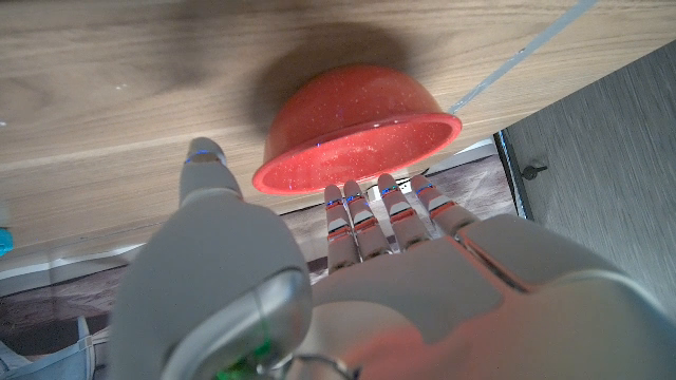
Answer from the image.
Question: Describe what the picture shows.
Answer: A grey robotic hand with its fingers extended is next to a speckled red bowl on a wood-grain surface.

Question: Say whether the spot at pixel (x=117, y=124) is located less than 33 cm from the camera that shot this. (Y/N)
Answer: Y

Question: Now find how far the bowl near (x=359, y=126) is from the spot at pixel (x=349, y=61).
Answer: approximately 6.4 cm

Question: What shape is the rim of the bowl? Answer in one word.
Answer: Round

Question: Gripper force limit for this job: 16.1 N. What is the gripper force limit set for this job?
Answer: 16.1 N

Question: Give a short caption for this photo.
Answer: Robot hand reaching for a red bowl

